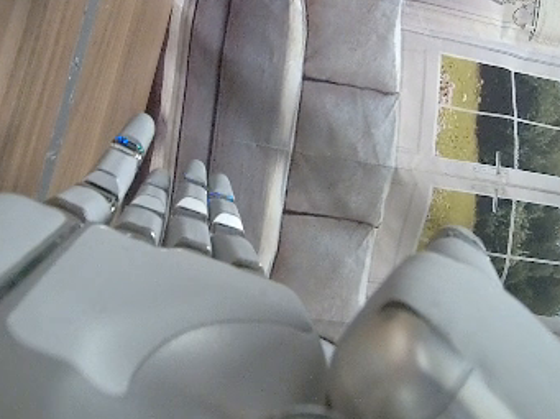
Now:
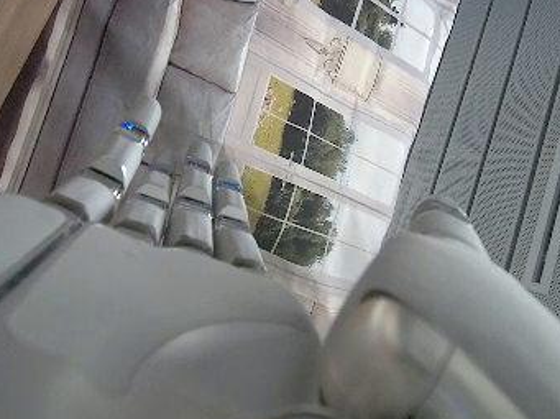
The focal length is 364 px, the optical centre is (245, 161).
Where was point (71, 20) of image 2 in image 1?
[181, 60]
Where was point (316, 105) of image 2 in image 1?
[515, 78]
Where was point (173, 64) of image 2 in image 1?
[309, 78]
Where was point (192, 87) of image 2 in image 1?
[340, 101]
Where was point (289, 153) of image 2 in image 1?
[494, 156]
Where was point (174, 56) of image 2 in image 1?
[309, 67]
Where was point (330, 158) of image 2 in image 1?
[558, 148]
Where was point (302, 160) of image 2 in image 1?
[516, 161]
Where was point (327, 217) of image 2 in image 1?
out of view
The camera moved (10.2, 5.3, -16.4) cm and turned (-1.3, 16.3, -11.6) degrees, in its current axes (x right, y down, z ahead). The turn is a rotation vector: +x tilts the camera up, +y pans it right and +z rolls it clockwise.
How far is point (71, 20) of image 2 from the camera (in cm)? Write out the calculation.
Match in image 1: (181, 60)
Lens distortion: small, but non-square pixels can throw off triangulation
Estimated depth ≈ 64.8 cm
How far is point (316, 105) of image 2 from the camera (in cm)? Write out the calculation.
Match in image 1: (515, 78)
Lens distortion: small, but non-square pixels can throw off triangulation
Estimated depth ≈ 82.5 cm
